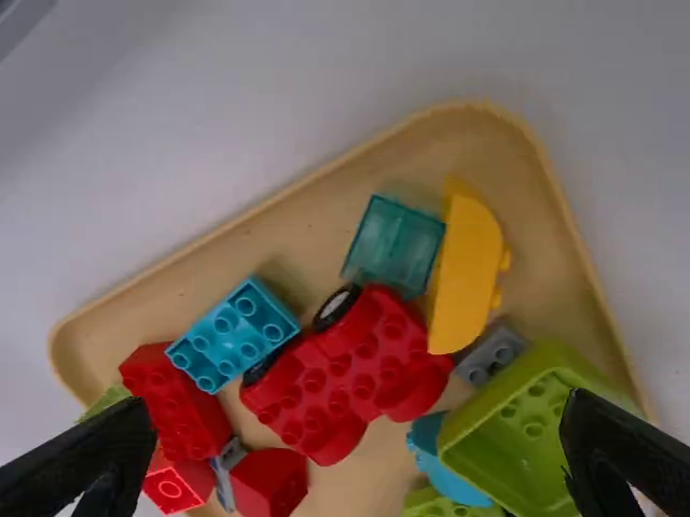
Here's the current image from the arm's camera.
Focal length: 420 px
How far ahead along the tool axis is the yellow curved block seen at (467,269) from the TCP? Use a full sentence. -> To be level with the yellow curved block seen at (467,269), the gripper must still advance 2.7 inches.
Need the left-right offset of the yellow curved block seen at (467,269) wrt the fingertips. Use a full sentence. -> The off-center distance of the yellow curved block seen at (467,269) from the gripper centerline is 1.6 inches to the right.
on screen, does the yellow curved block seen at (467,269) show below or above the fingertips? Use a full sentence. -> The yellow curved block seen at (467,269) appears above the fingertips in the 2D image.
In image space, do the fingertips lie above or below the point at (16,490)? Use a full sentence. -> The fingertips appear above the point at (16,490) in the image.
